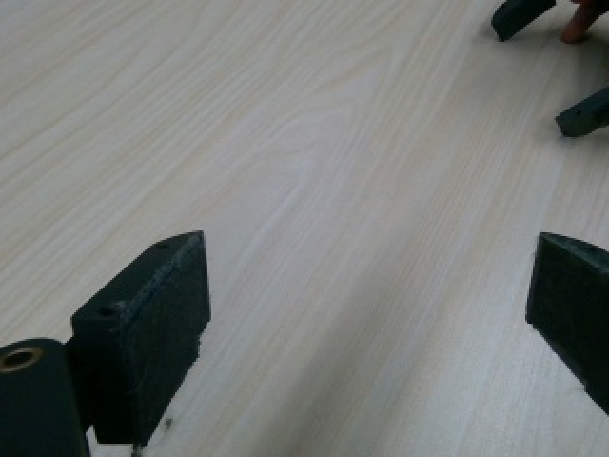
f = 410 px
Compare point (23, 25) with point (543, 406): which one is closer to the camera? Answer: Point (543, 406).
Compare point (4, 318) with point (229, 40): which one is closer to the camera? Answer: Point (4, 318).
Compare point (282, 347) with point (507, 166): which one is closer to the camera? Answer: Point (282, 347).
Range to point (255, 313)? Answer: 18.6 centimetres.
